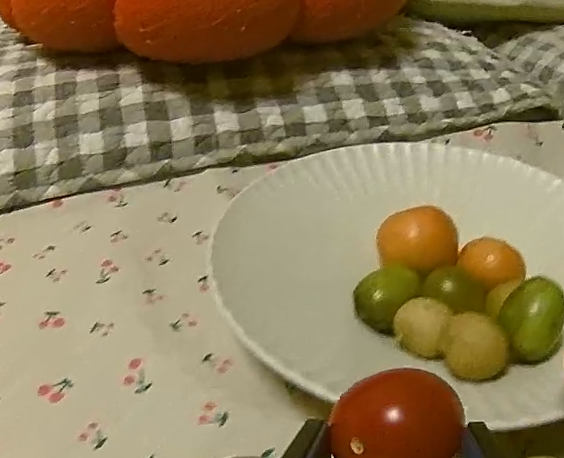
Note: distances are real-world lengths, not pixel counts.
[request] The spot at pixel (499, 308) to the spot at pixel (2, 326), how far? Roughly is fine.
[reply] 25 centimeters.
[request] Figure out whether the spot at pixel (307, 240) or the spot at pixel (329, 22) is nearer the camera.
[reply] The spot at pixel (307, 240).
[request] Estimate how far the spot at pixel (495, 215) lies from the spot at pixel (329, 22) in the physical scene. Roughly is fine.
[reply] 20 centimeters.
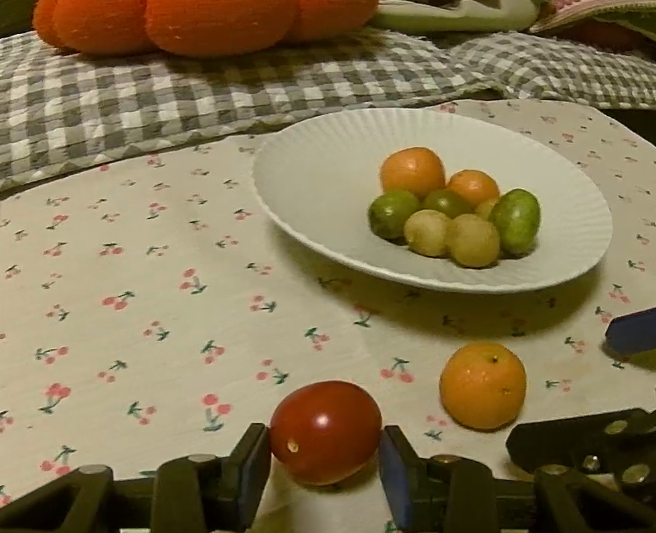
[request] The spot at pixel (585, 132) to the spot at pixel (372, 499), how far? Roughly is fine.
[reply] 44 centimeters.
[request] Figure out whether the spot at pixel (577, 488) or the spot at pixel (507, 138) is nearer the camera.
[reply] The spot at pixel (577, 488).
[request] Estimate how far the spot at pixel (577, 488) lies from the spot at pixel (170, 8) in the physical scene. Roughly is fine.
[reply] 40 centimeters.
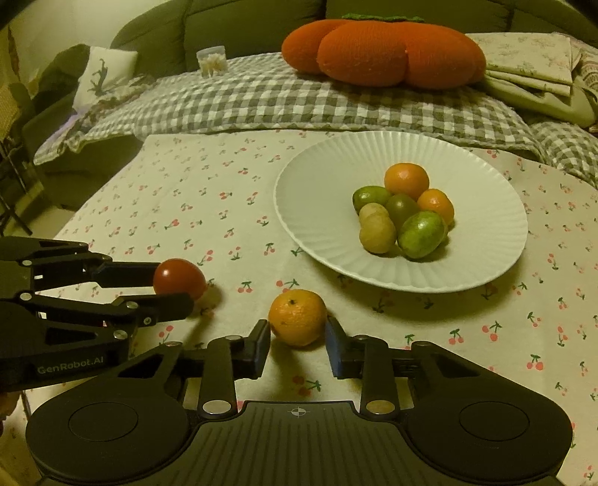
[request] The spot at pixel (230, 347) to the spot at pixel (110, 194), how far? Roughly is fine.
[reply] 39 centimeters.
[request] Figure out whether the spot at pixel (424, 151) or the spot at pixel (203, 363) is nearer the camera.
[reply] The spot at pixel (203, 363).
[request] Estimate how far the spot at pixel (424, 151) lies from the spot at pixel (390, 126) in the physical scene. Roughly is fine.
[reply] 9 centimeters.
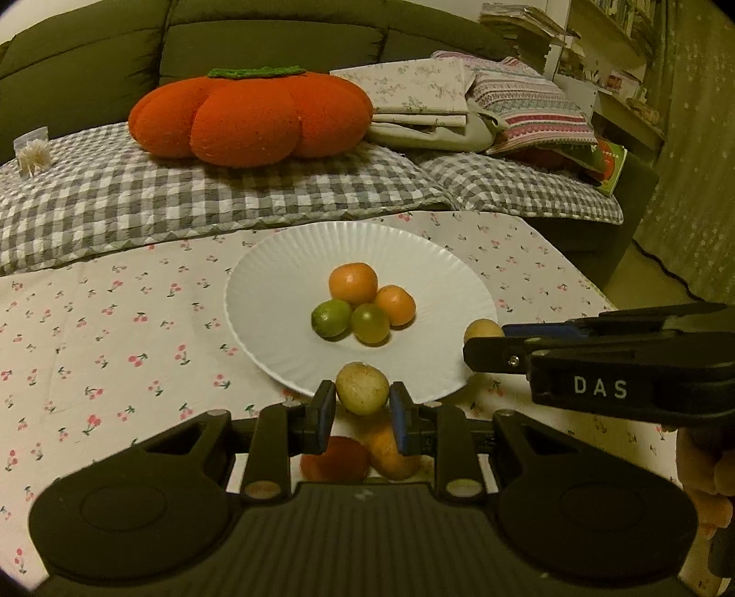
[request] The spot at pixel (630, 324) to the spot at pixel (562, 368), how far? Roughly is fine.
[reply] 8 centimeters.
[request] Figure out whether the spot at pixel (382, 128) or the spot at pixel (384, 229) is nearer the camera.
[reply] The spot at pixel (384, 229).
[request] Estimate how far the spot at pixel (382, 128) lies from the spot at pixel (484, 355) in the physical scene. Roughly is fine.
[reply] 53 centimeters.
